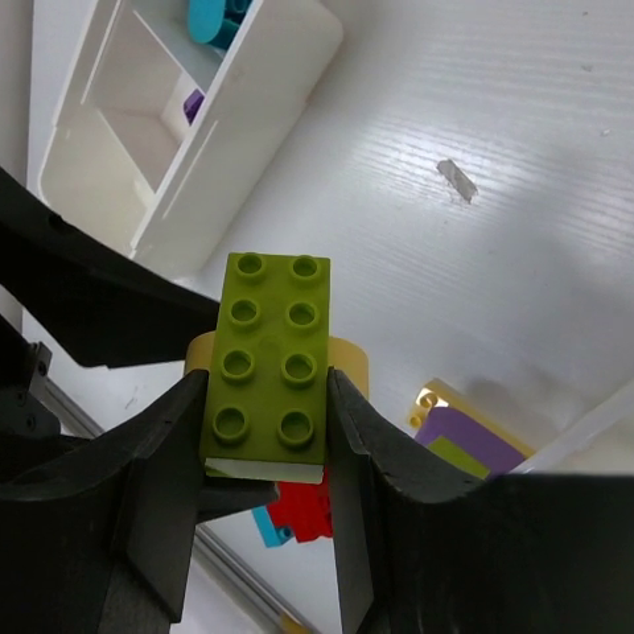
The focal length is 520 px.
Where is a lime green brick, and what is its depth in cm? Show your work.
Pixel: (268, 349)
Opposite edges: (261, 480), (273, 255)
Apparent size = sqrt((273 - 261)**2 + (480 - 255)**2) = 225 px
Real size ~ 6.4 cm
Depth = focal length * real size / apparent size = 520 * 6.4 / 225 = 14.8 cm
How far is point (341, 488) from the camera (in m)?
0.093
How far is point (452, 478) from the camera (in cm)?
7.3
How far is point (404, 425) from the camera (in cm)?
35.7
